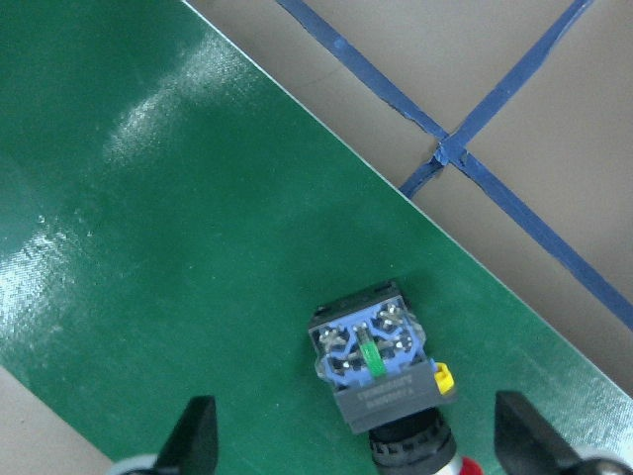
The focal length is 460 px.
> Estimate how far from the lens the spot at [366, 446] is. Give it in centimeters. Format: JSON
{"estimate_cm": 18.0}
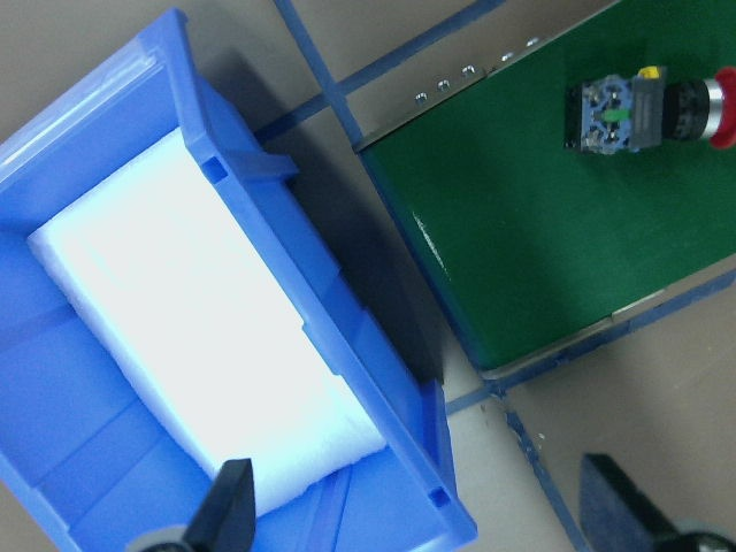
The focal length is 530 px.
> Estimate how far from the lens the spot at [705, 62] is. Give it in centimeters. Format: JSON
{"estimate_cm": 28.0}
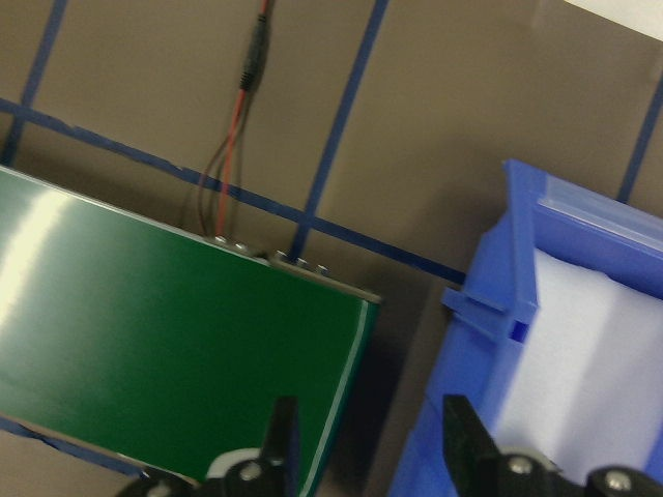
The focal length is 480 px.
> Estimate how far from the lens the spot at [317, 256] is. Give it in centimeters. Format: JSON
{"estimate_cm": 38.8}
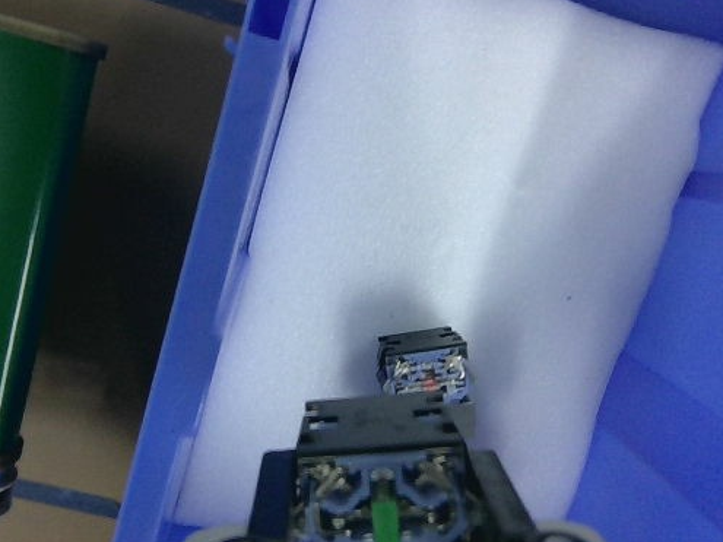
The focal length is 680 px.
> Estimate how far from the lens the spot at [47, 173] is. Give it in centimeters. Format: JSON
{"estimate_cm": 23.2}
